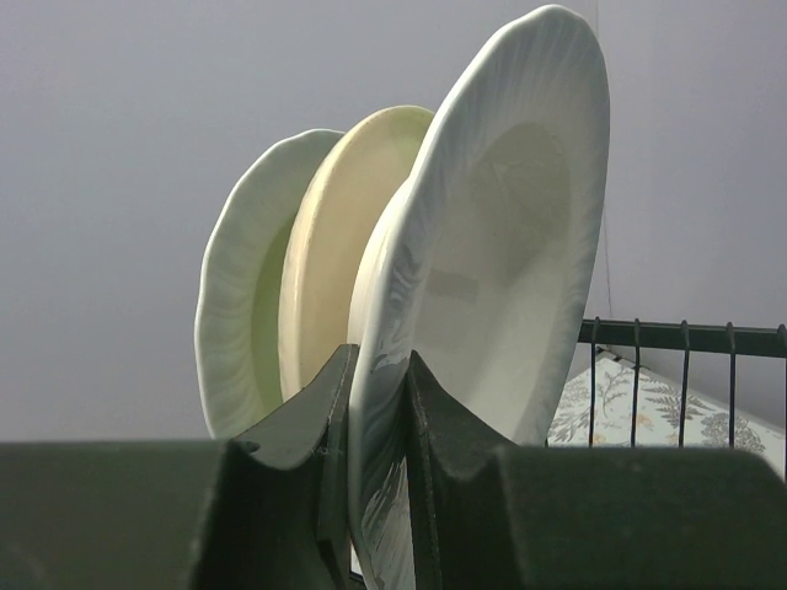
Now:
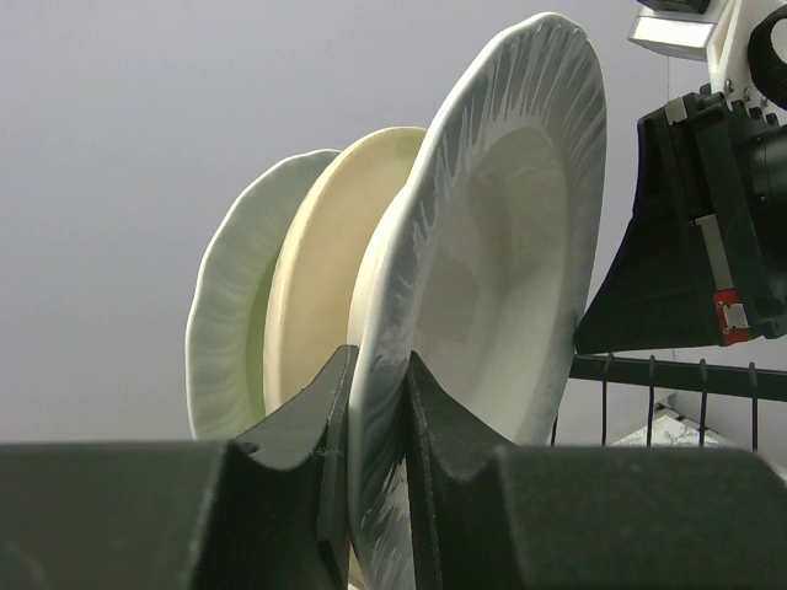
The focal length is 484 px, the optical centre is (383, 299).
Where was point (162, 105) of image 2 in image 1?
[107, 86]
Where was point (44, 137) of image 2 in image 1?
out of view
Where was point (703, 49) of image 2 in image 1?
moved
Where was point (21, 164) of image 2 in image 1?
out of view
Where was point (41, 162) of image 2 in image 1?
out of view
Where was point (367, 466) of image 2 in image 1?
on the gripper
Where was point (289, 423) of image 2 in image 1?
on the gripper
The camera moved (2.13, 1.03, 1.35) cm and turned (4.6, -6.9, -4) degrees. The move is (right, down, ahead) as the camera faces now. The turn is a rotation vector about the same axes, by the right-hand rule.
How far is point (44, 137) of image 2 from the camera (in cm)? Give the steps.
Match in image 1: out of view, so can't triangulate
Estimated depth ≈ 33.5 cm
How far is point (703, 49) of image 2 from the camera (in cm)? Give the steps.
Match in image 1: it moved, so can't triangulate
Estimated depth ≈ 18.7 cm
